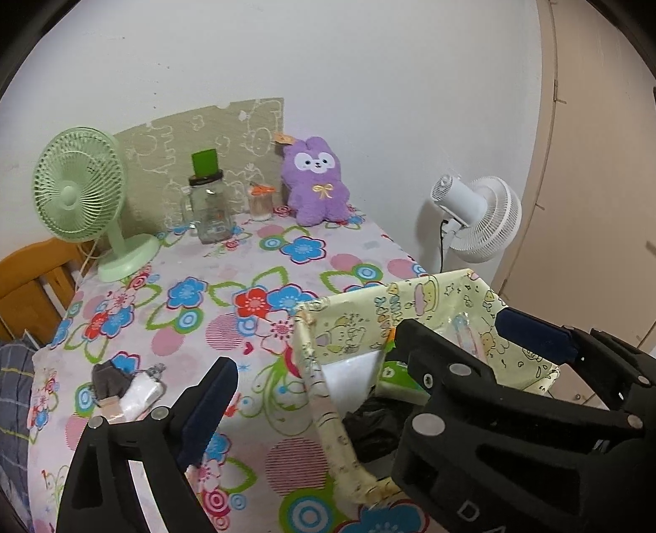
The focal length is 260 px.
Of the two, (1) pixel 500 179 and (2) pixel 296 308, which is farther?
(1) pixel 500 179

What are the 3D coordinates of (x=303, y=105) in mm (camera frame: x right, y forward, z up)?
(-60, 530, 388)

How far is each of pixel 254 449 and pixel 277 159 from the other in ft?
1.934

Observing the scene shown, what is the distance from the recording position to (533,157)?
793mm

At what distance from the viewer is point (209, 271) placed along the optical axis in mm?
413

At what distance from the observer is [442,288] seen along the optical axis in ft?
0.800

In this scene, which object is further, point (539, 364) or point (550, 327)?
point (539, 364)

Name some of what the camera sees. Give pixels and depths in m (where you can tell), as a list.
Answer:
- wooden chair [25, 285]
- small orange-capped jar [259, 202]: 0.546 m
- green lid [205, 164]: 0.418 m
- white packet [141, 395]: 0.197 m
- purple plush [316, 185]: 0.524 m
- green desk fan [79, 193]

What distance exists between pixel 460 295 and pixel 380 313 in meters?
0.104

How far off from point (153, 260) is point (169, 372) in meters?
0.300

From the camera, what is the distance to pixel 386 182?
72.4 centimetres

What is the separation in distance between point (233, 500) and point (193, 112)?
2.184ft

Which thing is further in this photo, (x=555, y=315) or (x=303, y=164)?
(x=555, y=315)

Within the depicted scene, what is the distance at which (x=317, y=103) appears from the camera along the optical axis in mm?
538

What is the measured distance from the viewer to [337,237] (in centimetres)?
50.5

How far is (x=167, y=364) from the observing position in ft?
0.838

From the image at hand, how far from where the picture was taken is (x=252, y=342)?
292mm

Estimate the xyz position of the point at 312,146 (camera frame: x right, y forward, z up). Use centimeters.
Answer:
(-3.7, 56.0, 28.4)
